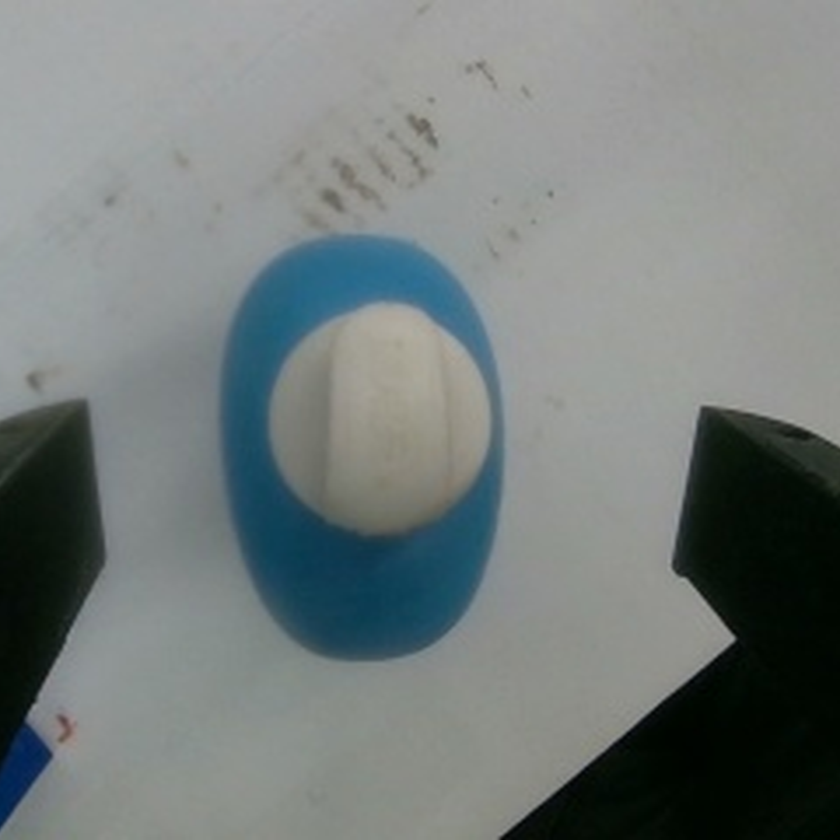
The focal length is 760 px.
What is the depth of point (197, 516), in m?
0.294
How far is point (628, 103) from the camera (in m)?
0.300
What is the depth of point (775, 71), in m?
0.302
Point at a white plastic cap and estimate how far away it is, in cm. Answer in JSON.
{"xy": [379, 411], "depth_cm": 10.2}
